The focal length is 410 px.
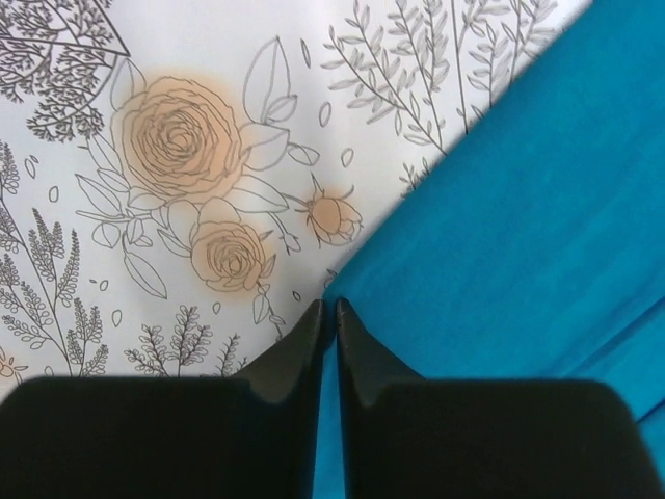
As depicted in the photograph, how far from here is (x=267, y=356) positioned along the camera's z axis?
92 millimetres

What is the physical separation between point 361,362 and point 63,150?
0.116 m

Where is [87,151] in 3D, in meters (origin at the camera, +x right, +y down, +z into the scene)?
(-0.079, -0.033, 0.130)

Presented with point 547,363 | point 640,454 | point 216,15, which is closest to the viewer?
point 640,454

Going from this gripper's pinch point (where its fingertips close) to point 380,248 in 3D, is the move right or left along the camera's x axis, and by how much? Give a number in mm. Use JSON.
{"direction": "right", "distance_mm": 18}

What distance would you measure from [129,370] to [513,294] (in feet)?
0.490

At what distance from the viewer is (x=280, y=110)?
0.130m

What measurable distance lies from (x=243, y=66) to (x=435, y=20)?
0.200ft

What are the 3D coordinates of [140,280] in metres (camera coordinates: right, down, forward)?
(-0.069, 0.009, 0.145)

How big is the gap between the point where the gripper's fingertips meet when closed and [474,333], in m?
0.058

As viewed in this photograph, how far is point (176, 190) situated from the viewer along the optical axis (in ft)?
0.447

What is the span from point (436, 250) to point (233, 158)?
77 millimetres

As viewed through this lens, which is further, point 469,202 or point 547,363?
point 547,363

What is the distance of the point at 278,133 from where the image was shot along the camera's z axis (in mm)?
132

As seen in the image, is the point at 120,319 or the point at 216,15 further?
the point at 120,319

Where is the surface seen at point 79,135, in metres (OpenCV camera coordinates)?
(-0.081, -0.038, 0.129)

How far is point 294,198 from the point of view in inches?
5.48

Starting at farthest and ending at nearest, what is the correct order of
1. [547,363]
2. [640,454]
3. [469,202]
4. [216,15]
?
[547,363] > [469,202] > [216,15] > [640,454]

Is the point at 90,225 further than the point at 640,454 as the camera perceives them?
Yes

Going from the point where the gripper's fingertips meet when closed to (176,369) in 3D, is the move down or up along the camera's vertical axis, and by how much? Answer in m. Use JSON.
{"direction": "down", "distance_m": 0.025}

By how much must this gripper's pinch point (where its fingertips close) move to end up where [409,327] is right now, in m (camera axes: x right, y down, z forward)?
(0.031, 0.009, 0.006)

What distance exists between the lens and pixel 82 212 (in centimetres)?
13.6

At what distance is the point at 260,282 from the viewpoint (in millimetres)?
148

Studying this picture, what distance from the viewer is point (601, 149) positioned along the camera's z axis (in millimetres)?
137

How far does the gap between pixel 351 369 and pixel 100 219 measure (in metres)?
0.105

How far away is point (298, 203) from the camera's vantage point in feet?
0.459

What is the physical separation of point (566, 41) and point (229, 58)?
0.106 meters
